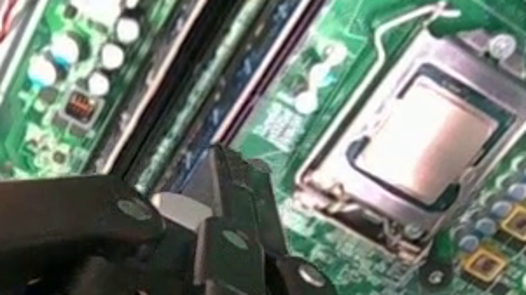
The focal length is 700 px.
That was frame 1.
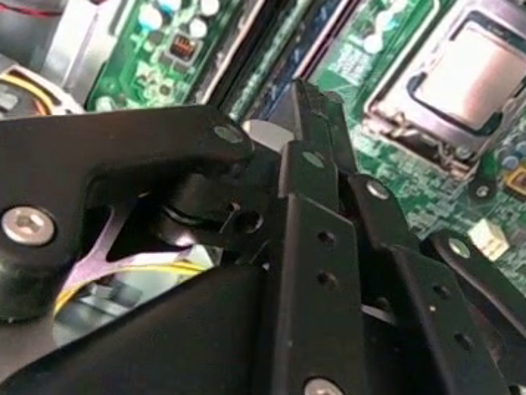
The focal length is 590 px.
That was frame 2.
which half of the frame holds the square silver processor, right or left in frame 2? right
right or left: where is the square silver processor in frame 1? right
